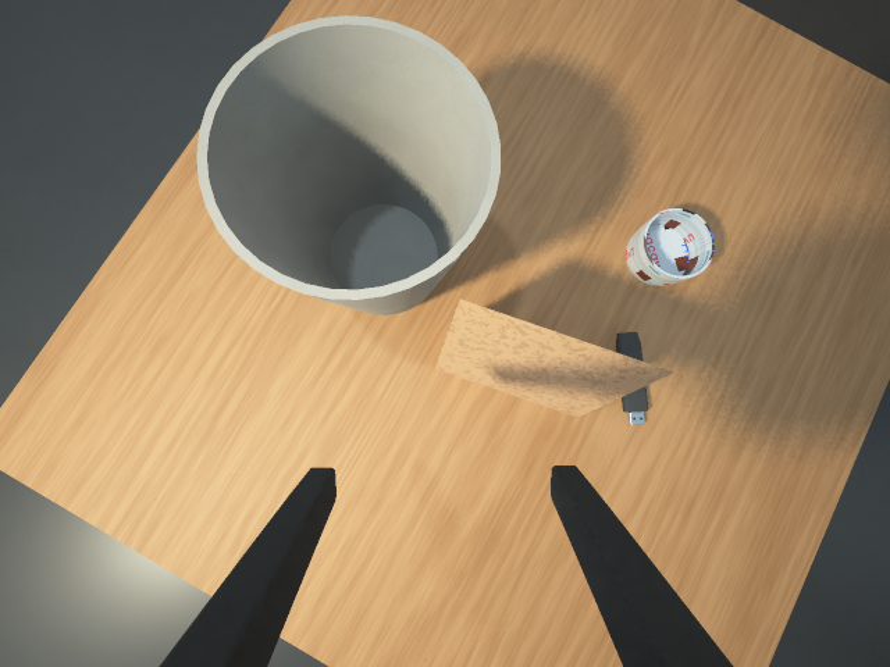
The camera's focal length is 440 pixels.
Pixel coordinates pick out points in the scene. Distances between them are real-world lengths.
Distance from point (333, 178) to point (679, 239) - 0.19m
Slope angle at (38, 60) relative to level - 0 degrees
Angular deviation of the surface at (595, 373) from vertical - 15 degrees
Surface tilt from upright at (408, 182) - 7 degrees
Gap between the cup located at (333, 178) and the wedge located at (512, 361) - 0.01m
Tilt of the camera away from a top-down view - 8 degrees
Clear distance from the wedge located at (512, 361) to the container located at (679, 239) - 0.06m
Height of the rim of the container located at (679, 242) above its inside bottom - 0.02m
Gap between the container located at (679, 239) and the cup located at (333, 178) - 0.10m
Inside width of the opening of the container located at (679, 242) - 0.03m
